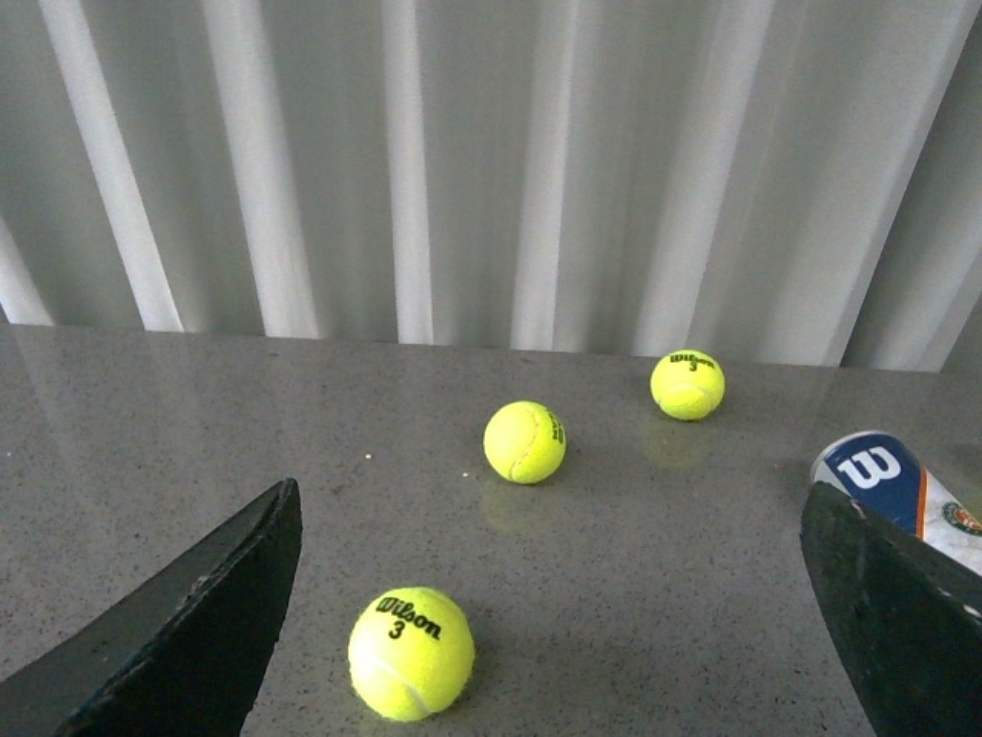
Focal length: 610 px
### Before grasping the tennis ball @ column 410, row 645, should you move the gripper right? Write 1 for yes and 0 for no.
0

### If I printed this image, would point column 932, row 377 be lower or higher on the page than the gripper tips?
Higher.

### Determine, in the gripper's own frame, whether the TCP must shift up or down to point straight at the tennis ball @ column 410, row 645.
Down.

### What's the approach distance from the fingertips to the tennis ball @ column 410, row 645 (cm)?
~12.4 cm.

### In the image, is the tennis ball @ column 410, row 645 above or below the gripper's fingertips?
Below.

